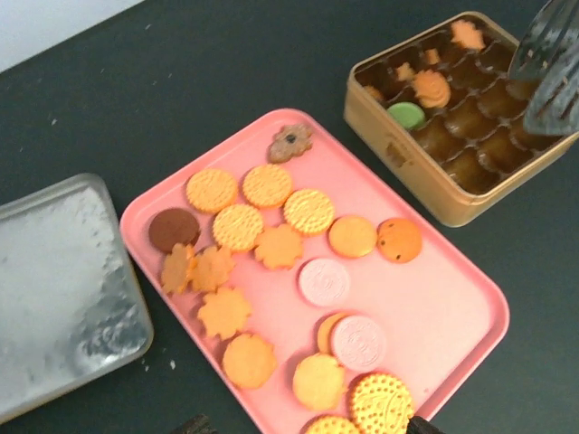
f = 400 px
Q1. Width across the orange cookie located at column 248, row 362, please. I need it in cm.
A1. 4.0

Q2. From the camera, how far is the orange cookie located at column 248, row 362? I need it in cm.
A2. 30.0

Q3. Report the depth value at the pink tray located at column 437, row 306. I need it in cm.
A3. 33.5

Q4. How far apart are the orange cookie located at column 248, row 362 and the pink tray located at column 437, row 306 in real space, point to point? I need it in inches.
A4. 6.4

